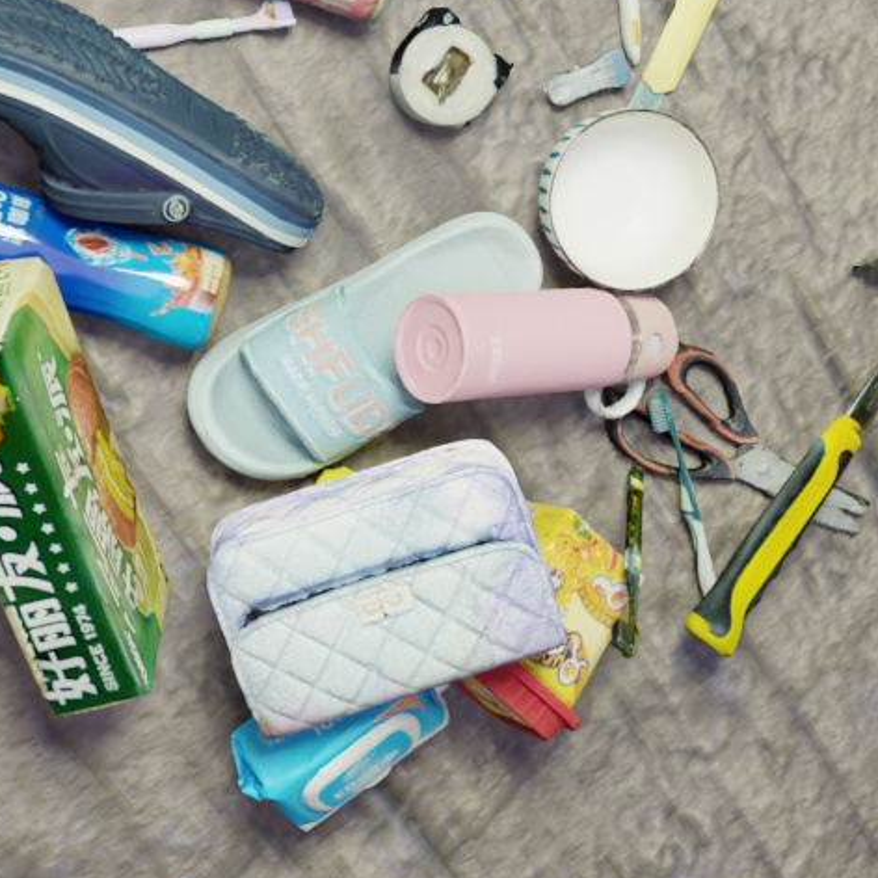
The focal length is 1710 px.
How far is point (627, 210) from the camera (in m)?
1.07
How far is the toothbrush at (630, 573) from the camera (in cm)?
109.4
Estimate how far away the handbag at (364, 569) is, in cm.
99.5
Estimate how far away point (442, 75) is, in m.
1.06
